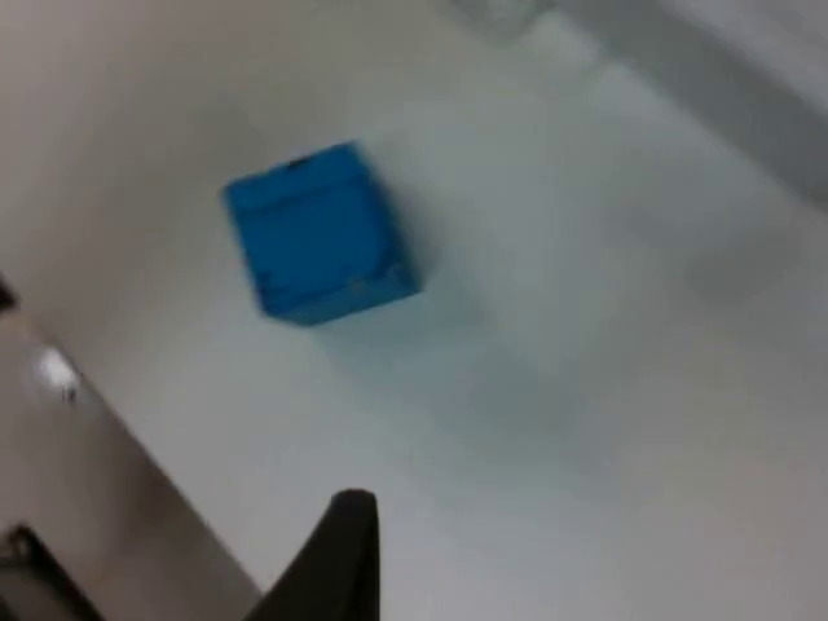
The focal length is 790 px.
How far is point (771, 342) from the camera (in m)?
0.29
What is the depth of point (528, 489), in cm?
29.3
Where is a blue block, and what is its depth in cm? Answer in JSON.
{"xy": [326, 258], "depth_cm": 26.6}
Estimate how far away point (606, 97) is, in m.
0.31
